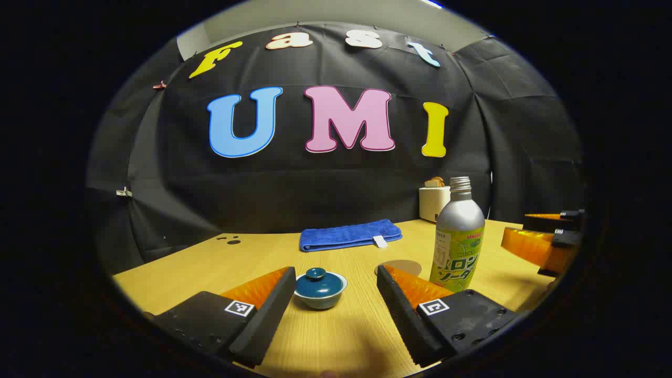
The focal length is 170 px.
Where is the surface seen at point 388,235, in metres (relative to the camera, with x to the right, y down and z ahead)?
(0.173, 0.162, 0.511)

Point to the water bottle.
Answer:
[458,237]

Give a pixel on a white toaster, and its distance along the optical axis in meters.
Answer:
[433,201], 0.619 meters

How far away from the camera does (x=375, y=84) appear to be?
581mm

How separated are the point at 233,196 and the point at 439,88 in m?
1.140

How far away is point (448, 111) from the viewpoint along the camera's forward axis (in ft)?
2.013

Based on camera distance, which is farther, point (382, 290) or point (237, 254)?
point (237, 254)

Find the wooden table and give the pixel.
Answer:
(325, 336)

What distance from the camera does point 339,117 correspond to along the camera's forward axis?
59.2 cm

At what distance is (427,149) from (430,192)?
8.85 inches

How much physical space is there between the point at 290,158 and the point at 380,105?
1.475 ft

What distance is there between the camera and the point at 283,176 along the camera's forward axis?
24.35 inches

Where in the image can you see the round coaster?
[402, 266]

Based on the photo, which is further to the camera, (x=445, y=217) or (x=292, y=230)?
(x=292, y=230)

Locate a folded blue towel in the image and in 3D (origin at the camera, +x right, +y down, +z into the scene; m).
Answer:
(348, 234), at (0.046, 0.165, 0.545)

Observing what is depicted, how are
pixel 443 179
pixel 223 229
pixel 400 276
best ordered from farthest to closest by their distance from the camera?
pixel 443 179, pixel 223 229, pixel 400 276

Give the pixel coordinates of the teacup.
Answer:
(320, 296)

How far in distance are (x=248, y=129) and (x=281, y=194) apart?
1.055 ft

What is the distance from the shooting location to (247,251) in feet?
1.485

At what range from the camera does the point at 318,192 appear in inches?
25.80

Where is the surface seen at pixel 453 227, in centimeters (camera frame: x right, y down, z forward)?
(11.9, 4.1, 13.6)

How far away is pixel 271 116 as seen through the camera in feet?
1.796

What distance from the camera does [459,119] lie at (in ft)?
2.052
